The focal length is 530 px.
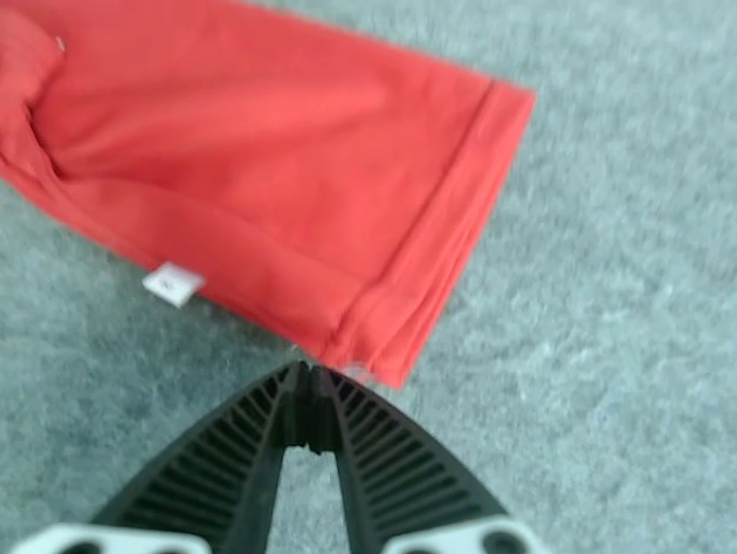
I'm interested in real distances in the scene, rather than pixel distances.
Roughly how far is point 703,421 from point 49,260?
25.7cm

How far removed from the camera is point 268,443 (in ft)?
0.33

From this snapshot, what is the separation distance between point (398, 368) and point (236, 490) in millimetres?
106

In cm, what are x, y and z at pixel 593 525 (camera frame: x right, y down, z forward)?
(7.5, 8.3, 18.1)

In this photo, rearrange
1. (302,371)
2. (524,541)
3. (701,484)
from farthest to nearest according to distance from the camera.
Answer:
(701,484), (302,371), (524,541)

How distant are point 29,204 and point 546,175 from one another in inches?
8.67

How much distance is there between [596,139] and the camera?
23.1cm

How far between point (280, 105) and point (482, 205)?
3.73 inches

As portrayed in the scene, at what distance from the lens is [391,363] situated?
0.19 m

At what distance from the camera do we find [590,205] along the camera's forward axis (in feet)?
0.72

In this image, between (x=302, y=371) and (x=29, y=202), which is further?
(x=29, y=202)

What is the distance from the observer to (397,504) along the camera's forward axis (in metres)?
0.08

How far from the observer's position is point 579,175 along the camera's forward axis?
0.23 m

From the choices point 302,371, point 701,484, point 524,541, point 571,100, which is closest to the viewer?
point 524,541

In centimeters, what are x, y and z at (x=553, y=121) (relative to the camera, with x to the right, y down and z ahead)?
(8.1, -6.8, 23.5)

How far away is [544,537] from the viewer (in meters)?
0.18

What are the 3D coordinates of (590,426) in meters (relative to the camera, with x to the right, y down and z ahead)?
(0.079, 0.053, 0.191)

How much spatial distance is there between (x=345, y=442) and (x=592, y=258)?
15.1 centimetres

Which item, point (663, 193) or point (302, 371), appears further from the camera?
point (663, 193)

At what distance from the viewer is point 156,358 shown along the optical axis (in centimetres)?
20.1

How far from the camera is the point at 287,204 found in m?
0.21

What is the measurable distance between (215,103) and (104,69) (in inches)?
2.57

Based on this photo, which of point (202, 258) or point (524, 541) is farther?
point (202, 258)
